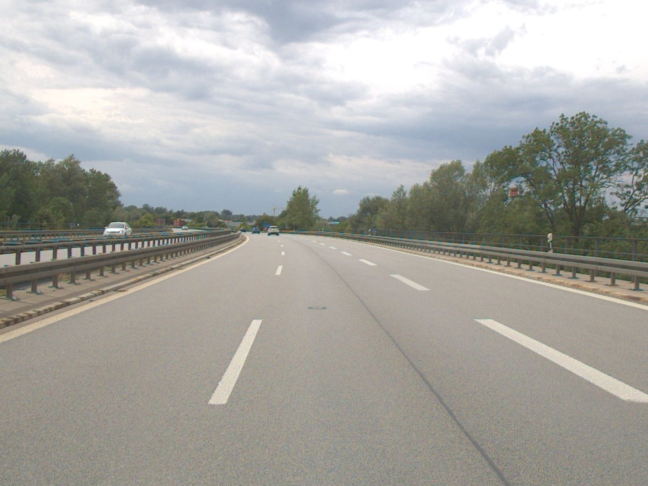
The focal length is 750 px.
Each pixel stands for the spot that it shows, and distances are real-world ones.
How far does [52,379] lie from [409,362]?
3734mm

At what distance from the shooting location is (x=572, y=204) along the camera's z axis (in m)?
69.4

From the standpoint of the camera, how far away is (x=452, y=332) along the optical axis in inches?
421

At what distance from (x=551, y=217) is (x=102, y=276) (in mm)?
54575

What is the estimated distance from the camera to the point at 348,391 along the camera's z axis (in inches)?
272

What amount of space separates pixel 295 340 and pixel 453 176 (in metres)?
68.5

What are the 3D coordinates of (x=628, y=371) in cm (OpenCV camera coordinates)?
(319, 128, 788)

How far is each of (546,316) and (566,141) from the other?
5413cm

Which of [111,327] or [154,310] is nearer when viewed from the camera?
[111,327]

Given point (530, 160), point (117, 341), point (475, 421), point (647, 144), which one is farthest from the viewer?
point (530, 160)

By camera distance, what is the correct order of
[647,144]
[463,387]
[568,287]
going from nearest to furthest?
[463,387], [568,287], [647,144]

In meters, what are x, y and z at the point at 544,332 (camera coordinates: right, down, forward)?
(3.12, 1.21, 10.63)

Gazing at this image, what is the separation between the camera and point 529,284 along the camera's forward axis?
18973 millimetres

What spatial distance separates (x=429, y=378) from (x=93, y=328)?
589cm

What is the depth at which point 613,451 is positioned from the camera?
16.6 feet

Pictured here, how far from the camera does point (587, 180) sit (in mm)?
65343

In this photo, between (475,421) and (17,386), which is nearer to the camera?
(475,421)

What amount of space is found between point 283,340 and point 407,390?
10.9 feet

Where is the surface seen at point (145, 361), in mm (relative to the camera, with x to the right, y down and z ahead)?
(-1984, 1261, 8455)

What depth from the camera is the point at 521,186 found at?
69.0m

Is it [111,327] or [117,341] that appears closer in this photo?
[117,341]

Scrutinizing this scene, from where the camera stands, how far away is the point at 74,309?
549 inches

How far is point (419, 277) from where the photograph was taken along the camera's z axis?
2227 centimetres
